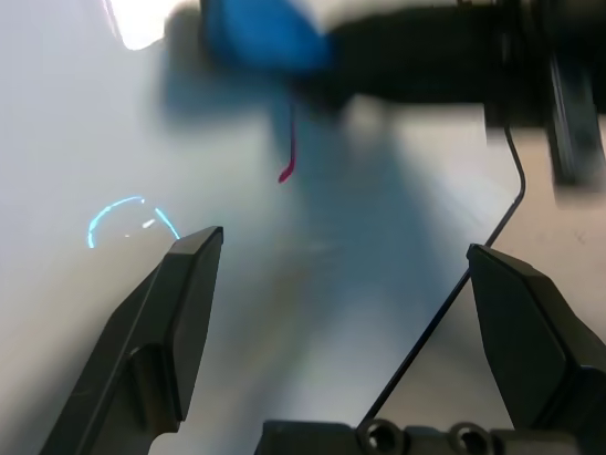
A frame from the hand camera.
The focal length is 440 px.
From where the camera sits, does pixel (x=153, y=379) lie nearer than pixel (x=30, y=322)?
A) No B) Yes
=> B
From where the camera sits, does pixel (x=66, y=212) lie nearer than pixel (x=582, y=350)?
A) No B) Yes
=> A
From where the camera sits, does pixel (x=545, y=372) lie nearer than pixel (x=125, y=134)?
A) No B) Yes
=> B
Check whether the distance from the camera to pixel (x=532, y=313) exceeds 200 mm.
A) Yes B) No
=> B
